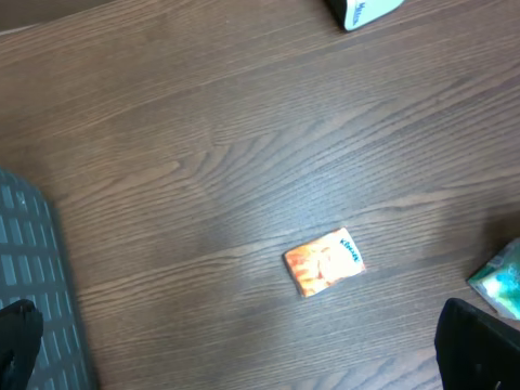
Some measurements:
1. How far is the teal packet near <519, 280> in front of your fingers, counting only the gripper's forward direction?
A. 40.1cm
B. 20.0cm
B
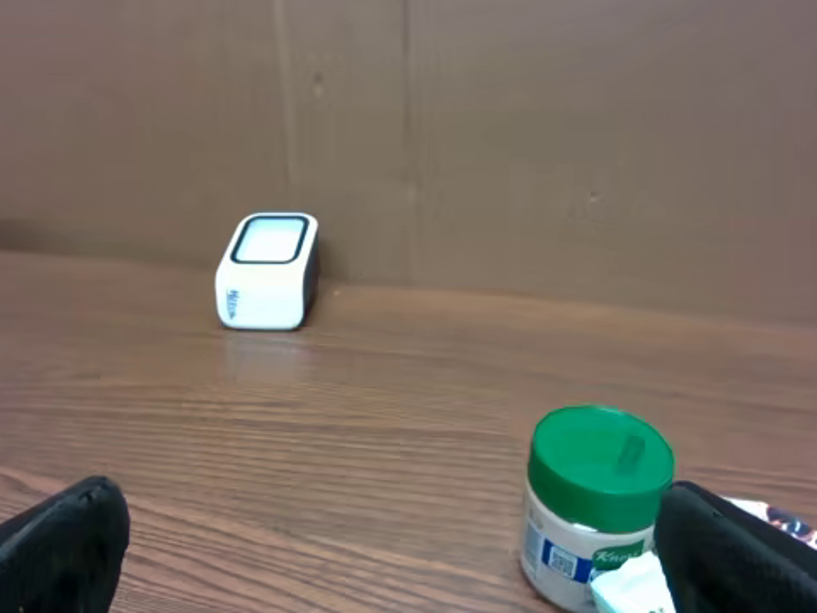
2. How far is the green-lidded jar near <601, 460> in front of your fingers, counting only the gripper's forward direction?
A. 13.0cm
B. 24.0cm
A
